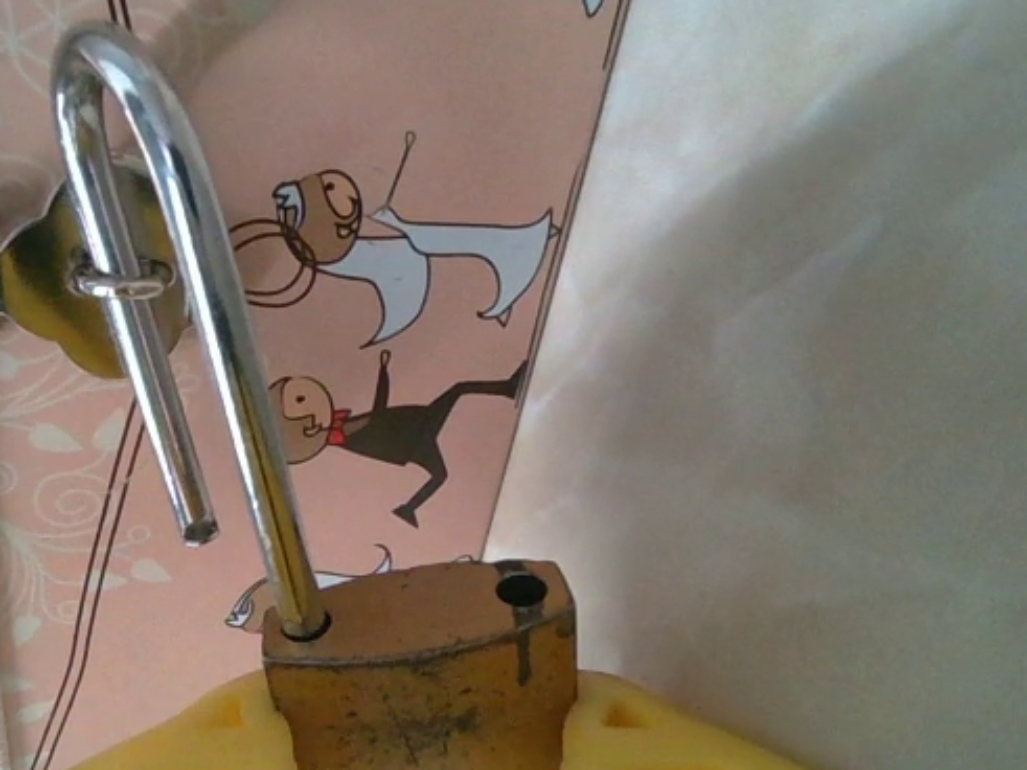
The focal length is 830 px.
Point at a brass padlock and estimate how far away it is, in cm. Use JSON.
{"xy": [427, 706], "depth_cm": 7.7}
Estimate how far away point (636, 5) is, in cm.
9.2
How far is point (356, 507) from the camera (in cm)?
11.7
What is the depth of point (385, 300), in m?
0.101
